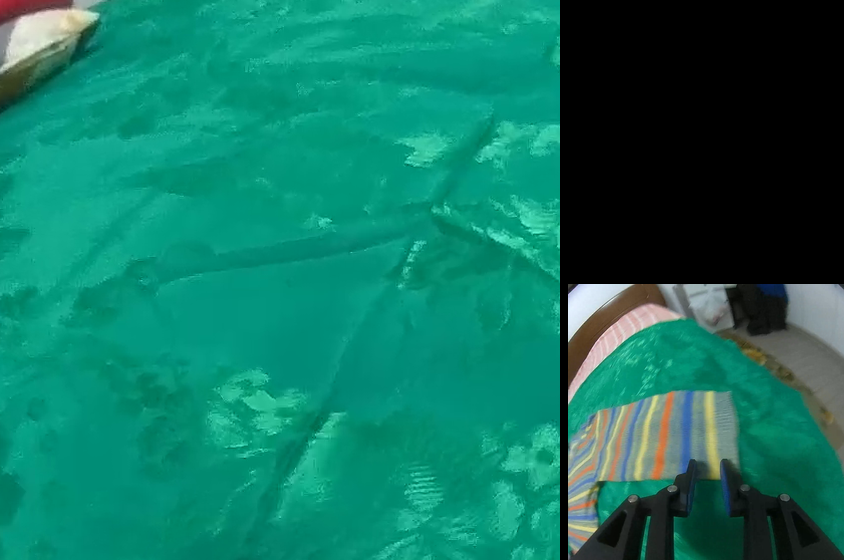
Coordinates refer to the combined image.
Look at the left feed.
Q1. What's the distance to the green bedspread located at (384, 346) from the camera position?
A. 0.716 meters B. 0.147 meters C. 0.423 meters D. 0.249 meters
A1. B. 0.147 meters

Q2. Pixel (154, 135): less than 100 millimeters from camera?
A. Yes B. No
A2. B. No

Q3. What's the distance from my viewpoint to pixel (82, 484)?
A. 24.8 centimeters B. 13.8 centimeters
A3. B. 13.8 centimeters

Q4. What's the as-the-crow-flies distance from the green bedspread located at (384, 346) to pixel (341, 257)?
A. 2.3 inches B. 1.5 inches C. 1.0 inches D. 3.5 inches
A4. B. 1.5 inches

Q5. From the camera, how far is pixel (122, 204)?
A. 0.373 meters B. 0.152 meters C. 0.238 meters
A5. C. 0.238 meters

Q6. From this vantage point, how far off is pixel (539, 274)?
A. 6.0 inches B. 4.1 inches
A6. A. 6.0 inches

